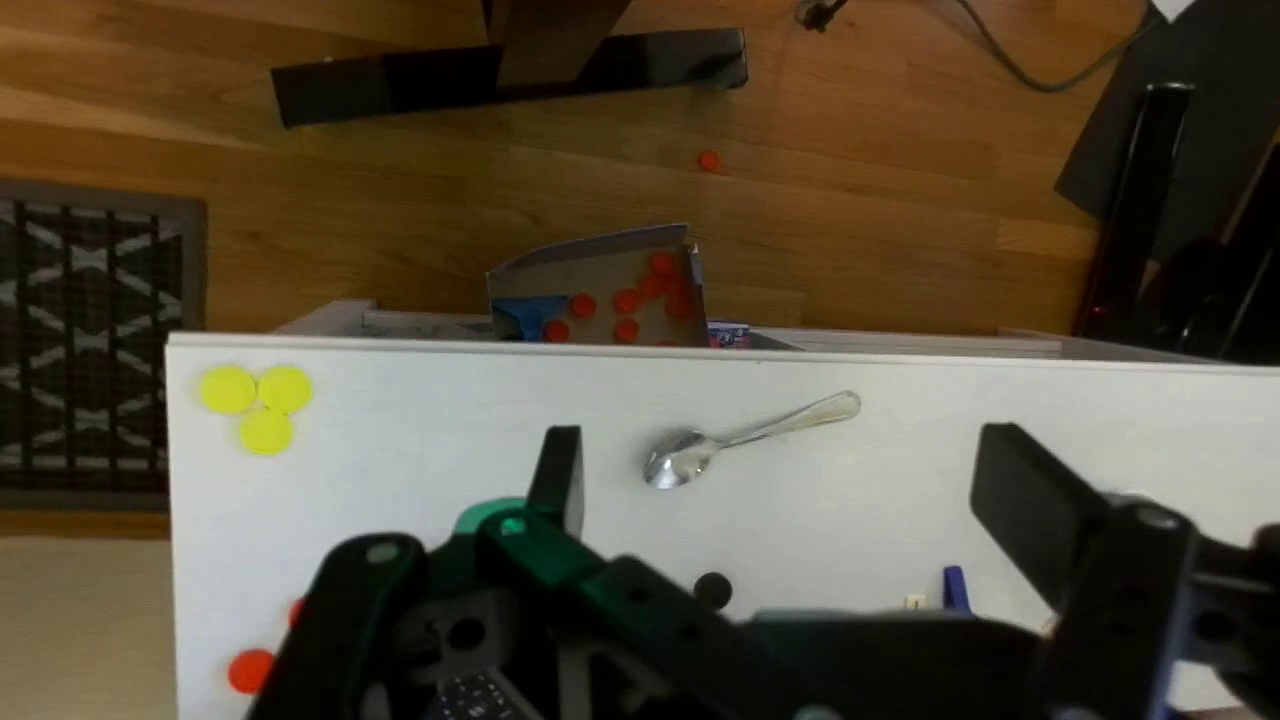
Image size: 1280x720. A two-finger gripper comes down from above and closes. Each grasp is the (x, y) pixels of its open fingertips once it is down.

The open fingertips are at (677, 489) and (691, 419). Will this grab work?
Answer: Yes

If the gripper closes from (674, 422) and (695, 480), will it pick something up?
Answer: Yes

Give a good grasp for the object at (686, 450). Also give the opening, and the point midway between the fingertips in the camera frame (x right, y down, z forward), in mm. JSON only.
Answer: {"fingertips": [[666, 408], [688, 499]], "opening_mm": 77, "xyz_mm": [26, 70, 566]}

